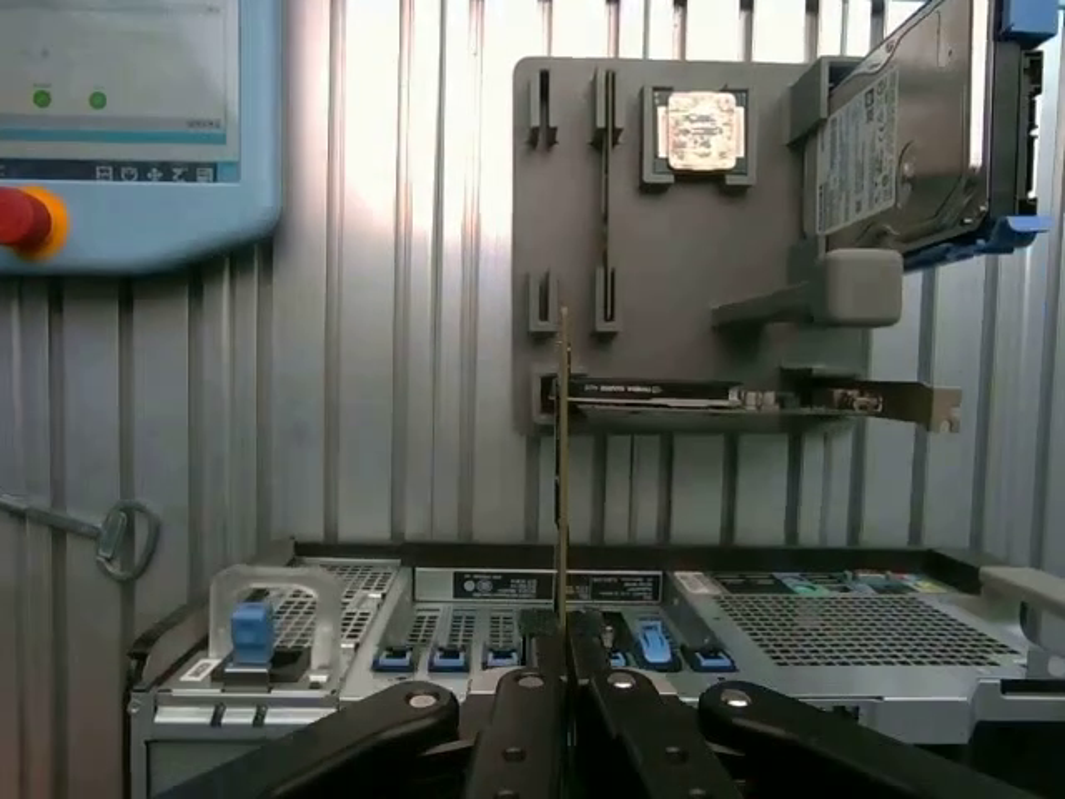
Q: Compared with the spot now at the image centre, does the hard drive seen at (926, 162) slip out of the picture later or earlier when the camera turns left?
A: earlier
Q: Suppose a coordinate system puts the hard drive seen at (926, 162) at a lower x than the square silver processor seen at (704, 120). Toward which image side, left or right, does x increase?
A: left
